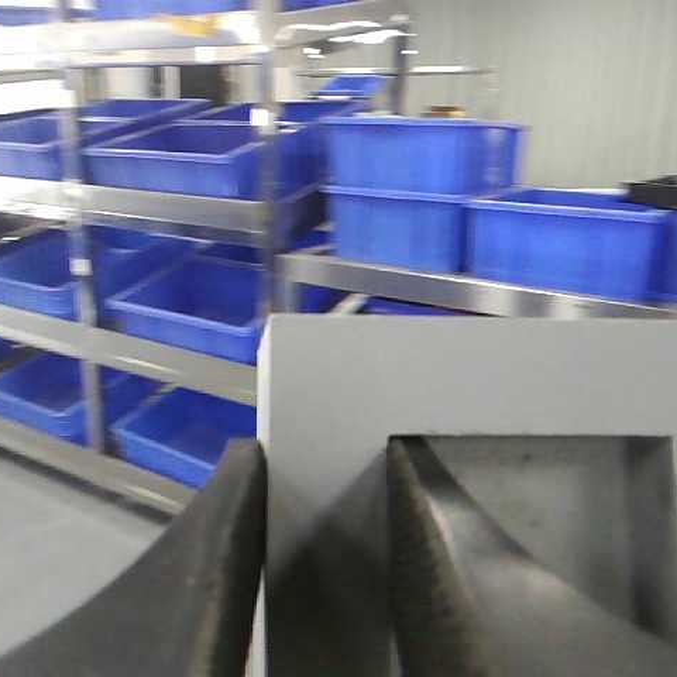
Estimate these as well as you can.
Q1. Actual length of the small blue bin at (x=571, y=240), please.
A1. 0.4 m

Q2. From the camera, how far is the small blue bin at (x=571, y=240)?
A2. 1.3 m

